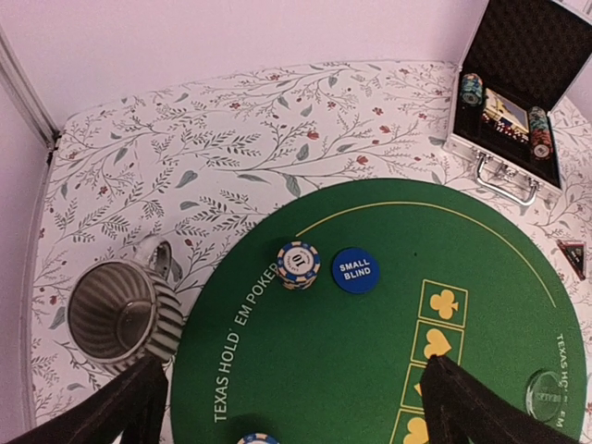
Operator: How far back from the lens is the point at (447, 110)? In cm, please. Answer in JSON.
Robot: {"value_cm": 46}
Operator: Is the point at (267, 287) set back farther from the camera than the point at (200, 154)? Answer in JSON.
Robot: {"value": false}
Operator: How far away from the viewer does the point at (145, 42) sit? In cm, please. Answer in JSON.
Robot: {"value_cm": 38}
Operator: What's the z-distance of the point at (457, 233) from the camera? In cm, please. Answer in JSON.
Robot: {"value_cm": 34}
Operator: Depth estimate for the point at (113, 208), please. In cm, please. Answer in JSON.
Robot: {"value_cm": 34}
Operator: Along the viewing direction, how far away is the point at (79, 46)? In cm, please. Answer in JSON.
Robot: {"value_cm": 35}
